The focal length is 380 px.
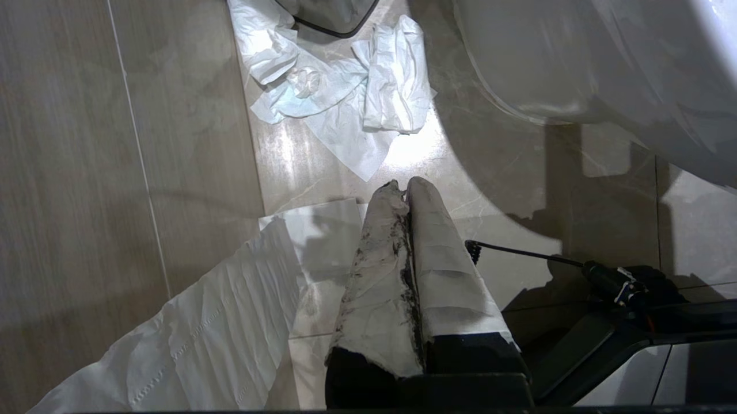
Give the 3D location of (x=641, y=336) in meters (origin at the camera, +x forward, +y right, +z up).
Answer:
(0.368, 0.268, -0.122)

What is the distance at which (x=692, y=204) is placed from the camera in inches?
23.91

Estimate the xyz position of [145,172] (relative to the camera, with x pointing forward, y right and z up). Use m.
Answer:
(0.317, -0.193, 0.035)

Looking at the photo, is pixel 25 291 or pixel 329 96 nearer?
pixel 25 291

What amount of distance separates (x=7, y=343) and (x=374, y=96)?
49.2 centimetres

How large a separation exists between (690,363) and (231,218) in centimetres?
53.2

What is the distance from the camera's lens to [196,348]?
0.195 meters

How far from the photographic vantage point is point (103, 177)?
26.8 cm

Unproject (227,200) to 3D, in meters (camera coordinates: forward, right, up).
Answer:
(0.490, -0.188, 0.016)

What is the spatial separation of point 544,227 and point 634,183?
15.9 cm

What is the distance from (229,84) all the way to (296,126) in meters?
0.121

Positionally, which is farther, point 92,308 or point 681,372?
point 681,372

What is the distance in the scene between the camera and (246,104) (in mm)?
596

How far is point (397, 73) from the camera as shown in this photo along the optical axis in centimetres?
56.2

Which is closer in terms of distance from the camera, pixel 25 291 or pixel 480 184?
pixel 25 291

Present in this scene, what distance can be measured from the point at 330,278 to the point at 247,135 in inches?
10.74

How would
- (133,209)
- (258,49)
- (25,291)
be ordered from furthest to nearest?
1. (258,49)
2. (133,209)
3. (25,291)

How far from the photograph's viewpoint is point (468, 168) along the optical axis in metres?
0.610

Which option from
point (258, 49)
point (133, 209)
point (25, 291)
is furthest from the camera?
point (258, 49)

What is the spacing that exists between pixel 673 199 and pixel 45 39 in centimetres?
79.9

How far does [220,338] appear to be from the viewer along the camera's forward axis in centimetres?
22.2

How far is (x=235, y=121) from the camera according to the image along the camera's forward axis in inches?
21.23

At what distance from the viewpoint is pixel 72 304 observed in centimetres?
23.2
